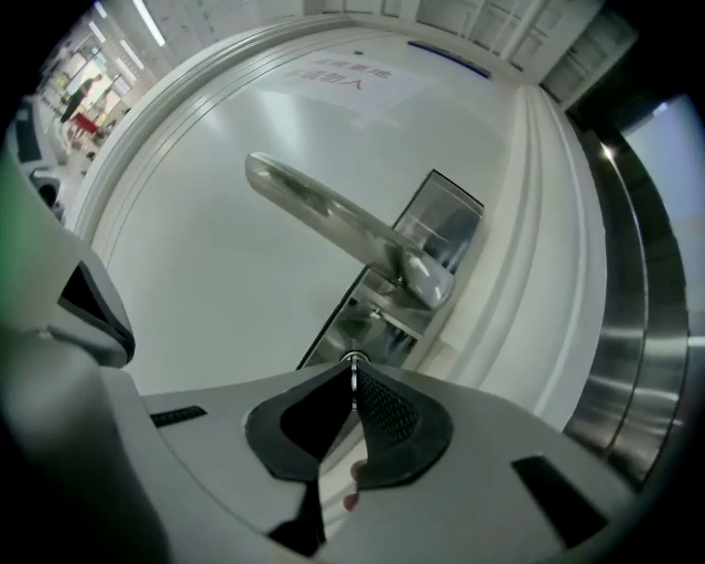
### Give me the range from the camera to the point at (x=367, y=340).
I'd say 12.1 centimeters.

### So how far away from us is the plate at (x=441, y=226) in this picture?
Approximately 13.6 centimeters.

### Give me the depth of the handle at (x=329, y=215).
The handle at (x=329, y=215) sits about 7.3 centimeters away.

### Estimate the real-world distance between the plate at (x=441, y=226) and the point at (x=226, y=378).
Close to 25.0 centimeters.

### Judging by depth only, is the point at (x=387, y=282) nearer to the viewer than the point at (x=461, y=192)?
yes

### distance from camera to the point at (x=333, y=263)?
It's roughly 13.9 centimeters from the lens.

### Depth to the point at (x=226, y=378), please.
The point at (x=226, y=378) sits about 12.5 centimeters away.

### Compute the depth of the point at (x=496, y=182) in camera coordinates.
The depth is 14.9 centimeters.

